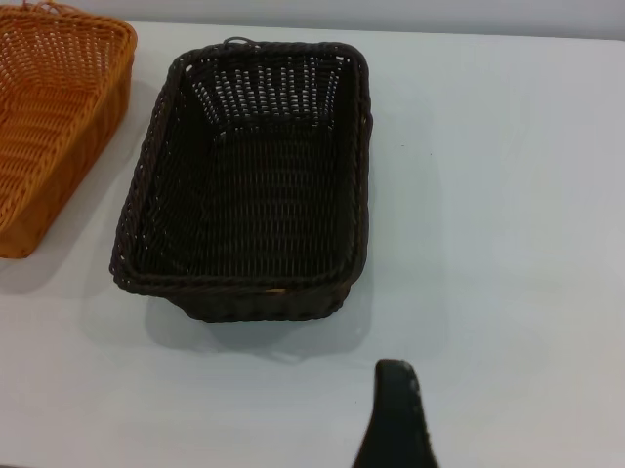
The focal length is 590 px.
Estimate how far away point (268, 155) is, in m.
0.619
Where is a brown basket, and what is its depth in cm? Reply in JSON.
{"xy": [244, 221], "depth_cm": 57.2}
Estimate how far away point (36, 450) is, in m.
0.469
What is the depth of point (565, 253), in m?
0.547
